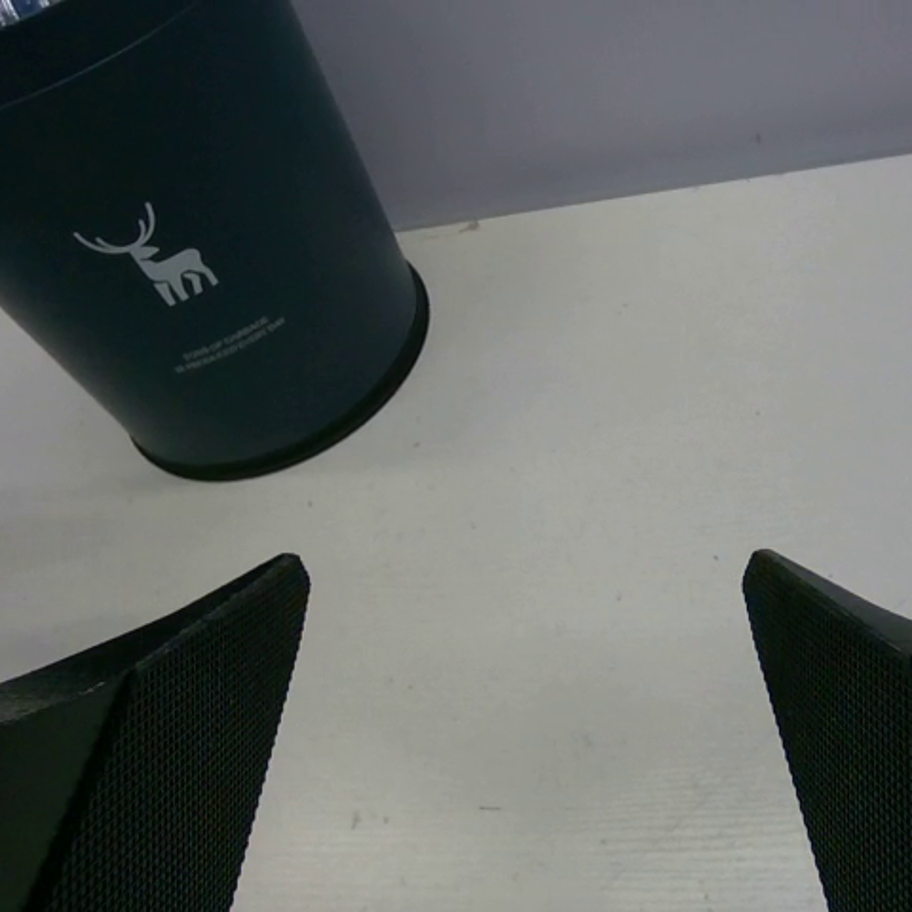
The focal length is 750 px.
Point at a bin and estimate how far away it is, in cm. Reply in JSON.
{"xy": [194, 246], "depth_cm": 35.5}
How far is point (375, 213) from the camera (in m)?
0.461
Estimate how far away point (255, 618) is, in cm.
12.3
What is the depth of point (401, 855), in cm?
32.2
